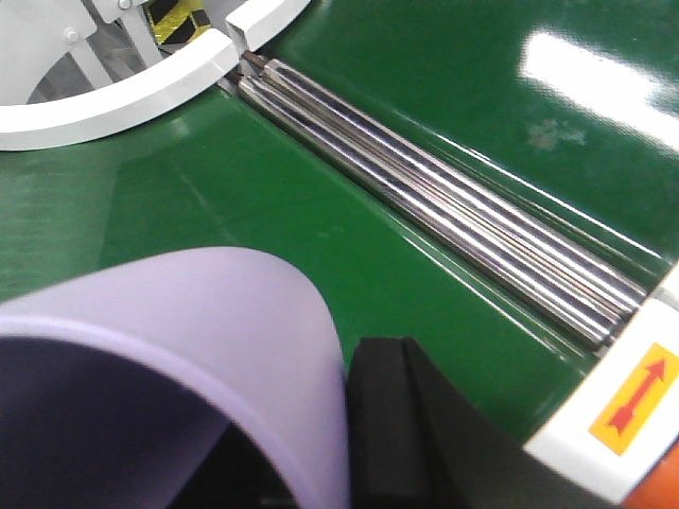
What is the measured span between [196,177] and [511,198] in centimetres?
31.9

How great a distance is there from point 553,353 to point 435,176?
0.20 metres

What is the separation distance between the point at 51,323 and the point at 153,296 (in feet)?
0.06

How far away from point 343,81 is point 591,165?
27.9 centimetres

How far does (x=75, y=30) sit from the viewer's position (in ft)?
3.25

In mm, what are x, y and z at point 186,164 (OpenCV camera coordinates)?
(-162, -77, 568)

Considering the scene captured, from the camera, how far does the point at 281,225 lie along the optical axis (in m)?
0.51

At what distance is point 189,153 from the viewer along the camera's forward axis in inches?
22.70

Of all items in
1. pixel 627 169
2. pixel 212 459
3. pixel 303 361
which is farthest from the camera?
pixel 627 169

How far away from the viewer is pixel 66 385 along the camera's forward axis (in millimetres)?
110

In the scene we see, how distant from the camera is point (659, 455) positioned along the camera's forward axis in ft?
1.05

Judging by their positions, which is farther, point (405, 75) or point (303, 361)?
point (405, 75)

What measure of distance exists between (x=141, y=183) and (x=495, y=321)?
38.4cm

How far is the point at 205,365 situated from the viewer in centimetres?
7.2

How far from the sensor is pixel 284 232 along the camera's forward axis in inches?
19.94

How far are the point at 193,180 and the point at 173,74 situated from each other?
13.0cm

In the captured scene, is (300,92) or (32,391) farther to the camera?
(300,92)

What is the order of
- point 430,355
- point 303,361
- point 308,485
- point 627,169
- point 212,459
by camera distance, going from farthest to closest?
point 627,169
point 430,355
point 212,459
point 303,361
point 308,485

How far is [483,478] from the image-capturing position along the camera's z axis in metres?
0.07

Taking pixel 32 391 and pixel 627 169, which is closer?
pixel 32 391

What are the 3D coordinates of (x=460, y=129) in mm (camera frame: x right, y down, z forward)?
(128, -110, 543)

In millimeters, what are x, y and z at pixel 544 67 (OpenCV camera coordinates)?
(223, -182, 568)

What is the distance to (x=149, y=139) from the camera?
595mm
